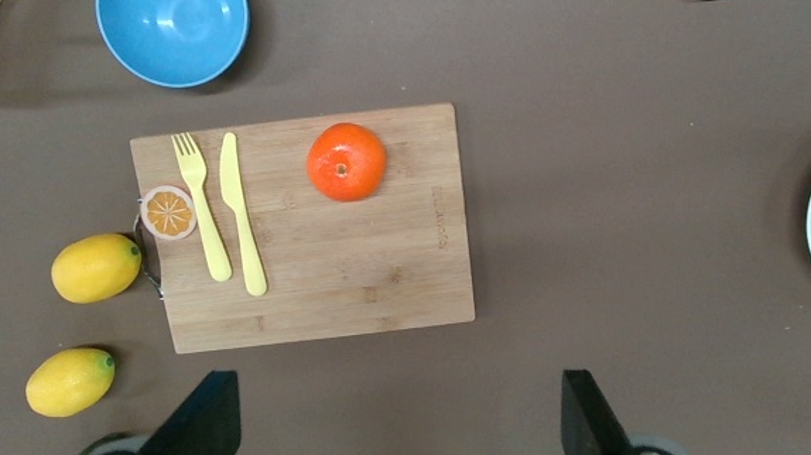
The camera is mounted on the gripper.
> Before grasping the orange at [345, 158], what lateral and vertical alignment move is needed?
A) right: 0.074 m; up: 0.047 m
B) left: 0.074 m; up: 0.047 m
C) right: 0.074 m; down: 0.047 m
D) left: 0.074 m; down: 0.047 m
B)
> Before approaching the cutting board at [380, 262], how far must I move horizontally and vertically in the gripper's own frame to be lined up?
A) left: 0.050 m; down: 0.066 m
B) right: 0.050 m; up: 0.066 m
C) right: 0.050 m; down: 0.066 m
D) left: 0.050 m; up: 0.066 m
A)
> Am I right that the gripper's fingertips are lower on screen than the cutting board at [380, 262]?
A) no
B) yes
B)
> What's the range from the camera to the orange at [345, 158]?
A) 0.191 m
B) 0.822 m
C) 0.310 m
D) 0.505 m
D)
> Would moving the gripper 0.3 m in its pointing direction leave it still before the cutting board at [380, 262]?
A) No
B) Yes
B)
